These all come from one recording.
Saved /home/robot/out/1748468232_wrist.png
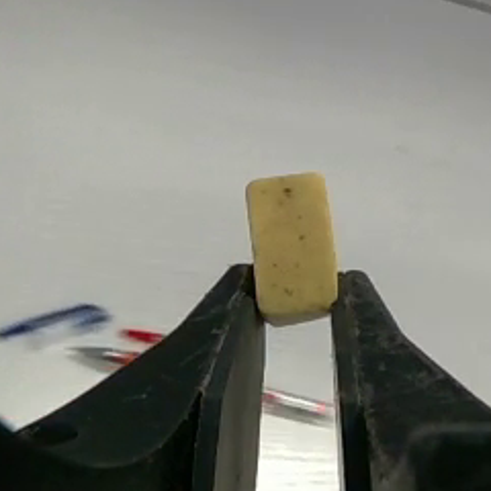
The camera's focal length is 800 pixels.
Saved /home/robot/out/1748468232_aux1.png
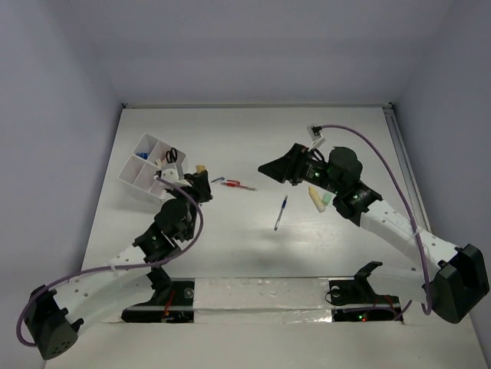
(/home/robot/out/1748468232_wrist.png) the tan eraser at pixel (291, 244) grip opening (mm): 14
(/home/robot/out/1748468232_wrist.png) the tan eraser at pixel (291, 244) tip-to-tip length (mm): 25
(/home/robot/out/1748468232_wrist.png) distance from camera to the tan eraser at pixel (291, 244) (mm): 133
